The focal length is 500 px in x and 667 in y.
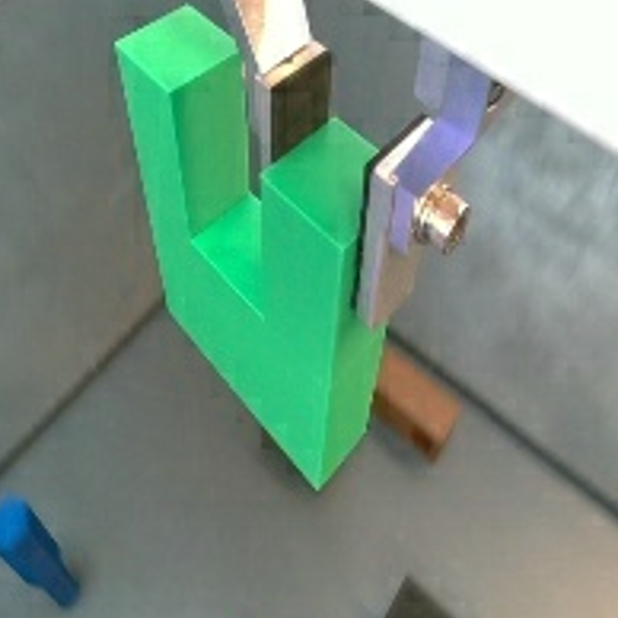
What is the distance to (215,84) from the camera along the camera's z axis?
0.173 metres

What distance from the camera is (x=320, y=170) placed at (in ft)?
0.473

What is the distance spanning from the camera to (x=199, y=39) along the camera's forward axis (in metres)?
0.178

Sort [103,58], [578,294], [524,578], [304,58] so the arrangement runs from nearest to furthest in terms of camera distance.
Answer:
[304,58]
[524,578]
[578,294]
[103,58]

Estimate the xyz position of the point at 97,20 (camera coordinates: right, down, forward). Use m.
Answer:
(-0.164, -0.167, 0.392)

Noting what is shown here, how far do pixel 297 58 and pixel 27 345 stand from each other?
12.94 inches

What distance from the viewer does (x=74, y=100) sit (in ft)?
1.295

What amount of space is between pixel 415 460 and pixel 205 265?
10.25 inches

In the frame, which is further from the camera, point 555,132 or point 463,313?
point 463,313

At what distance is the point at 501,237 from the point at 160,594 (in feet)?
1.076

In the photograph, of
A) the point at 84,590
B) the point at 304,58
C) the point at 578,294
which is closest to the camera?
the point at 304,58

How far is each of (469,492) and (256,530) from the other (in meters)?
0.168

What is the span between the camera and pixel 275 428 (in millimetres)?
207

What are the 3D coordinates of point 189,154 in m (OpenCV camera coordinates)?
(-0.042, -0.040, 0.177)

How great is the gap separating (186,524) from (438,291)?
0.832 ft

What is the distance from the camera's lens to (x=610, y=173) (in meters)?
0.347

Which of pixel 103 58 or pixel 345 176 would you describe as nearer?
pixel 345 176

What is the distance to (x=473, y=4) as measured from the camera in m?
0.074

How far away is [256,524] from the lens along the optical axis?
1.190 feet

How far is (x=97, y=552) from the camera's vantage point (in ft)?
1.130

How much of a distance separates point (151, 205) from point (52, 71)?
0.755ft

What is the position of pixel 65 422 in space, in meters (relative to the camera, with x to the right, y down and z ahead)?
(-0.196, 0.068, 0.393)

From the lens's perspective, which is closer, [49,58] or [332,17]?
[49,58]
